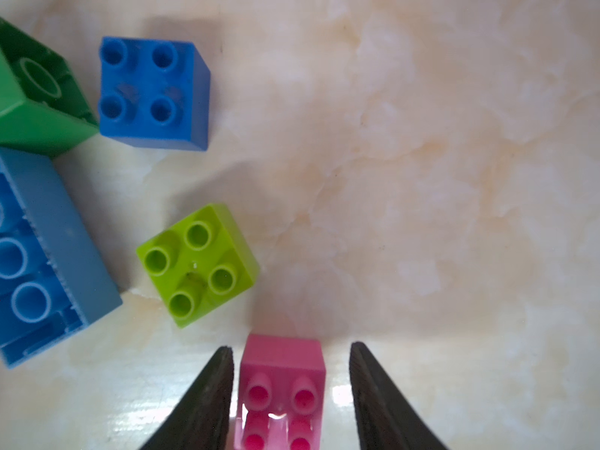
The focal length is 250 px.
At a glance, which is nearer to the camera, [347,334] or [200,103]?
[200,103]

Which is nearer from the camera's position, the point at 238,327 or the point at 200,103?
the point at 200,103

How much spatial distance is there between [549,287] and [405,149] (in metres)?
0.09

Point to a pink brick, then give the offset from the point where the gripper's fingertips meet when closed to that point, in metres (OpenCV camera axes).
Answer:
(282, 369), offset (-0.004, 0.002, -0.002)

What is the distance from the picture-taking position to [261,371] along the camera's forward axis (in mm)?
94

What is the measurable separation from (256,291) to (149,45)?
0.305 ft

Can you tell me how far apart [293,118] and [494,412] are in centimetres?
15.3

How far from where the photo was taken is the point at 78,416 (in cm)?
11.1

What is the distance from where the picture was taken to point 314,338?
0.11m

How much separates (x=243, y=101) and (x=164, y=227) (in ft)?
0.20

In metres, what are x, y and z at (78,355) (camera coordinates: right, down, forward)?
(-0.097, 0.053, 0.109)

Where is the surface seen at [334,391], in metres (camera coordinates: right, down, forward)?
(0.015, 0.070, 0.117)

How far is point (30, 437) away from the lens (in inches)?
4.35

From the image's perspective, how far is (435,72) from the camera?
0.11 meters

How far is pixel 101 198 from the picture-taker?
0.337 feet

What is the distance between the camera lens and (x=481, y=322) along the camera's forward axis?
11.7 centimetres

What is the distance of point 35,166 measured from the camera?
0.291 feet
